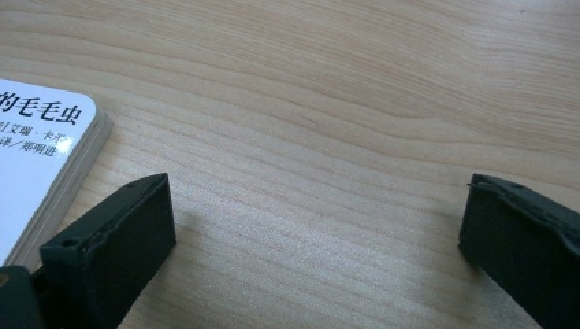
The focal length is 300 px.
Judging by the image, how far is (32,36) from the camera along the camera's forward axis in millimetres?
139

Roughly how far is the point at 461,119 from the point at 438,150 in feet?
0.059

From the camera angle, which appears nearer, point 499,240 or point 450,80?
point 499,240

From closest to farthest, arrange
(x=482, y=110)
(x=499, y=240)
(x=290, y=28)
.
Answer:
(x=499, y=240)
(x=482, y=110)
(x=290, y=28)

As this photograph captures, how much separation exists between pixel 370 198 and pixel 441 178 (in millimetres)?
27

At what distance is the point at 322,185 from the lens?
104 millimetres

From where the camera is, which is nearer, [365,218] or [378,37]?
[365,218]

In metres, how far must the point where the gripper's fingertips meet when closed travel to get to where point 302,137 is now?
0.017

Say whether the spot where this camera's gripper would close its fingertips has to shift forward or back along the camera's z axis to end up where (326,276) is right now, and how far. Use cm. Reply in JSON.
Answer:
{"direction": "back", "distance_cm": 2.1}

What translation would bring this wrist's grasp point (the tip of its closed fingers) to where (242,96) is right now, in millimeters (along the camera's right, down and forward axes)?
(-28, -34, 9)

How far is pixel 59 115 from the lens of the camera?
0.343 feet

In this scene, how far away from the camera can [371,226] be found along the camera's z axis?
0.320 feet

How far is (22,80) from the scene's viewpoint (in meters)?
0.127

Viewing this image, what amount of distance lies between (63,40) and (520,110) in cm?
20.1

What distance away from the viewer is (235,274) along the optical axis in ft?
0.300

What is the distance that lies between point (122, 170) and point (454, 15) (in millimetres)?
162

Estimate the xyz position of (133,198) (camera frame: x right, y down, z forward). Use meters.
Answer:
(-0.036, 0.008, 0.069)

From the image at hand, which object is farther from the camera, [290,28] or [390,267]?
[290,28]

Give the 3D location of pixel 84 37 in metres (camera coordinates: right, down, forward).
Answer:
(-0.096, -0.059, 0.138)

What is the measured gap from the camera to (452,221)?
98 mm

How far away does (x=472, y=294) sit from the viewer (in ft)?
0.290

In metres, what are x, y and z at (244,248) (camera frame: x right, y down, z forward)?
(-0.014, 0.027, 0.095)

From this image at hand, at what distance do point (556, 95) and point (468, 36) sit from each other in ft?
0.142

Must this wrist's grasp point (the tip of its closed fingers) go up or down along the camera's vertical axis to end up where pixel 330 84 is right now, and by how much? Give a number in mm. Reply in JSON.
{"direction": "up", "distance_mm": 40}

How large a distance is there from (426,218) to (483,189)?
2.8 cm

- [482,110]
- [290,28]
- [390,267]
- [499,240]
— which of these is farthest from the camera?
[290,28]

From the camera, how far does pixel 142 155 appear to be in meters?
0.110
